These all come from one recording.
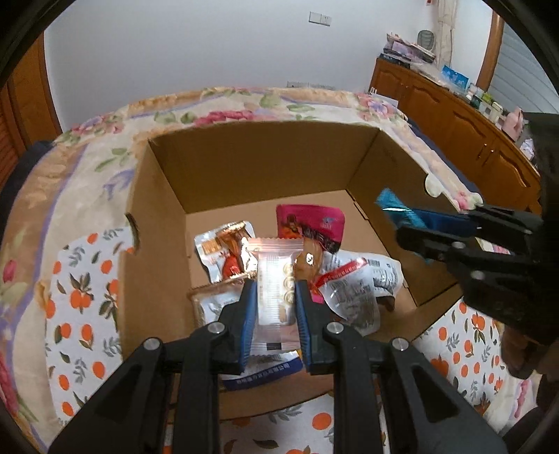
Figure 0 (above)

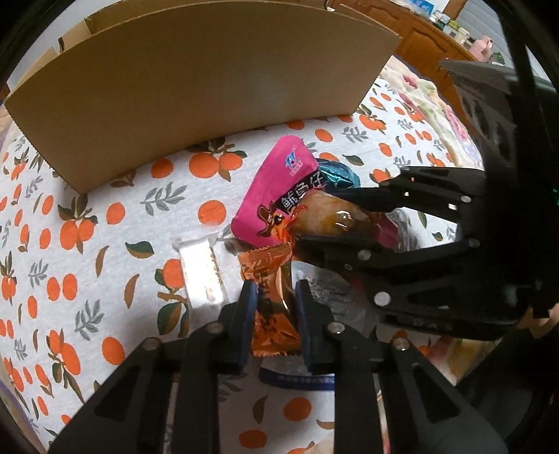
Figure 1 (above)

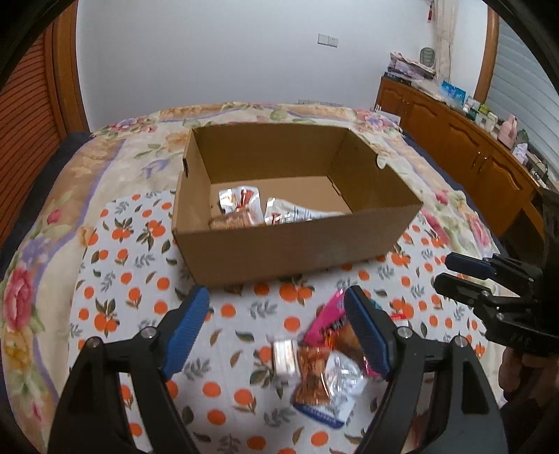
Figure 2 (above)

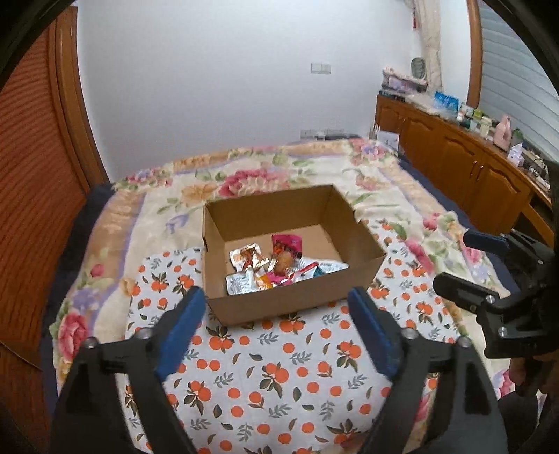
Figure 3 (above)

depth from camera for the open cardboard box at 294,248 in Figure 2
233 millimetres
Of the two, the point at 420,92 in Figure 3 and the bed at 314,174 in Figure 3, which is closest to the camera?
The bed at 314,174 in Figure 3
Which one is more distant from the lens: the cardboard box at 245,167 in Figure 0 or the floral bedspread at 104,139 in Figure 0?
The floral bedspread
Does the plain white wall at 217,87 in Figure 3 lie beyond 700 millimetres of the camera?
Yes
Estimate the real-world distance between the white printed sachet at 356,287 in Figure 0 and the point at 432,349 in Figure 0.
152 millimetres
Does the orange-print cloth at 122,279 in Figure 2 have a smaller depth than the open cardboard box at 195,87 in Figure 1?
No
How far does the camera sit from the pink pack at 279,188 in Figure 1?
135 millimetres
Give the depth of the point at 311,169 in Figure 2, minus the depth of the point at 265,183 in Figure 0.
159 millimetres
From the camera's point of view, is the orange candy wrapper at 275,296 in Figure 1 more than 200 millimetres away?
No
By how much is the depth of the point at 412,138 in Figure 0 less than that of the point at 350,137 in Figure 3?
1132 millimetres
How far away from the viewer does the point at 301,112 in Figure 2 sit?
809 millimetres
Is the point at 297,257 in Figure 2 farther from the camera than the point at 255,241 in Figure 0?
Yes
